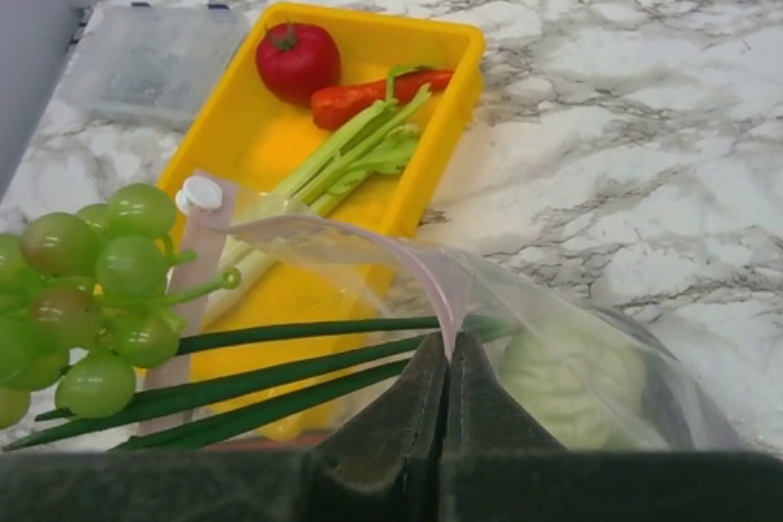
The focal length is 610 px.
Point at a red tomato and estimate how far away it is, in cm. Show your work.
Position in the image: (297, 56)
Edges: (257, 65), (339, 65)
Apparent span = 339 − 257 = 82 px
Real span ≈ 7.7 cm
Depth = focal length × real span / apparent span = 610 × 7.7 / 82 = 57.3 cm
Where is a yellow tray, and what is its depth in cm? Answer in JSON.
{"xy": [249, 137], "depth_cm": 61.1}
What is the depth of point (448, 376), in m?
0.117
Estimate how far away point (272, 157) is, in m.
0.606
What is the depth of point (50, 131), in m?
0.723
